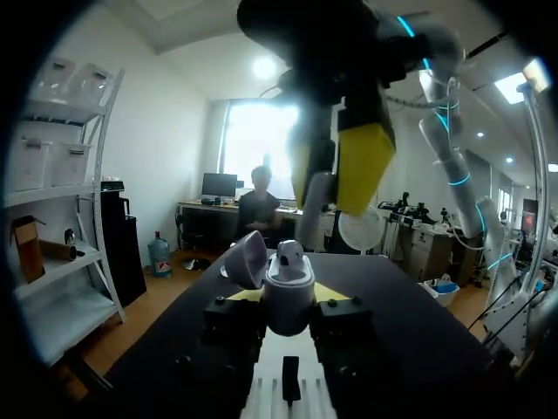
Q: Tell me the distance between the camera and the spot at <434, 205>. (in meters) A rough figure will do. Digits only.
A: 2.5
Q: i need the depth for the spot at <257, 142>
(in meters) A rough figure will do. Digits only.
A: 2.8
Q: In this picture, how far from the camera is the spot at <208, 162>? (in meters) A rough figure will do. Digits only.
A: 2.9
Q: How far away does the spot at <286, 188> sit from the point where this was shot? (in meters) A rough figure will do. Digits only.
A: 2.7
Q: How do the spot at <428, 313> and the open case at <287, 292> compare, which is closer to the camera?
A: open case at <287, 292>
